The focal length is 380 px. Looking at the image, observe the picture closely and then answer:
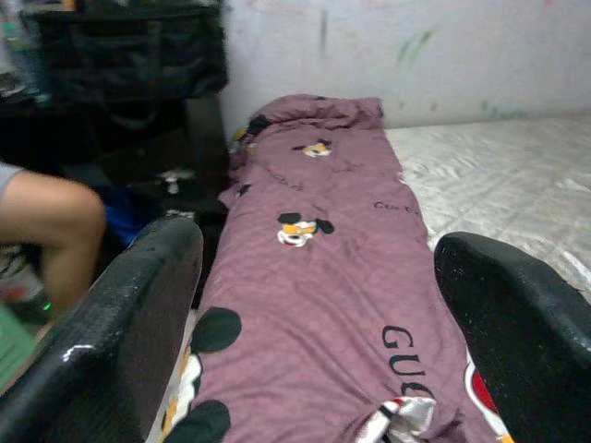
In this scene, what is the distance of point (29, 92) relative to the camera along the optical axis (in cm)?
116.3

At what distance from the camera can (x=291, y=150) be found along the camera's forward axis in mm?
1215

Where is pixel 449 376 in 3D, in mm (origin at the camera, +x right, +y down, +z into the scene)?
(193, 195, 475)

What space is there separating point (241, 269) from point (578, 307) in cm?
68.3

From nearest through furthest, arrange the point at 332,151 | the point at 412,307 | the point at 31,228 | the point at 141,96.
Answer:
the point at 412,307
the point at 31,228
the point at 141,96
the point at 332,151

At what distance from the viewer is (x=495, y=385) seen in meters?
0.077

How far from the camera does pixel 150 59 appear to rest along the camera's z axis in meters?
0.941

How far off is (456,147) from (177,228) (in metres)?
1.283

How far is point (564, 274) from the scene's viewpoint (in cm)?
65.9

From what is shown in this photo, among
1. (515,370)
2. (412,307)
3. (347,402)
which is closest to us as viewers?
(515,370)

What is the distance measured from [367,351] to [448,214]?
0.475 meters

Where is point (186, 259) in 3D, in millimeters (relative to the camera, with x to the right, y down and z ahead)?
(-26, 9, 88)

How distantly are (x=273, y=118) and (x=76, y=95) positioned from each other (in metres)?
0.621

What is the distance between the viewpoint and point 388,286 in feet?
2.054

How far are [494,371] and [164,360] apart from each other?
2.68 inches

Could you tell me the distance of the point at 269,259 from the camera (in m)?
0.738

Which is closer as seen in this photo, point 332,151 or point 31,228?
point 31,228

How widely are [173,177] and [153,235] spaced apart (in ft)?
3.773

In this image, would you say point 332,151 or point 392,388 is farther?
point 332,151

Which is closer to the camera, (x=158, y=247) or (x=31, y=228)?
(x=158, y=247)

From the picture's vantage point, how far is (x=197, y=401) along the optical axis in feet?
1.608

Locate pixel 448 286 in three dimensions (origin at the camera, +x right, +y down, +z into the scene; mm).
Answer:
(39, 17, 96)

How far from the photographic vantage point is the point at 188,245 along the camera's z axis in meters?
0.089
